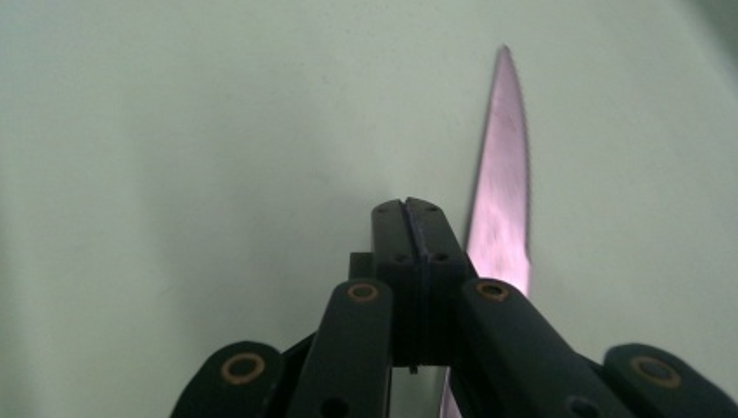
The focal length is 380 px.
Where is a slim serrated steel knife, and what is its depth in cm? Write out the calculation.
Location: (498, 230)
Edges: (480, 171), (528, 170)
Span in pixels = sqrt((528 - 480)^2 + (171 - 170)^2) = 48 px
Real span ≈ 1.5 cm
Distance = focal length * real span / span in pixels = 380 * 1.5 / 48 = 11.9 cm
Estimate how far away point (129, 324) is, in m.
0.130
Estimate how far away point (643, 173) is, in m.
0.116
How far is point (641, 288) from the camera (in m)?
0.112
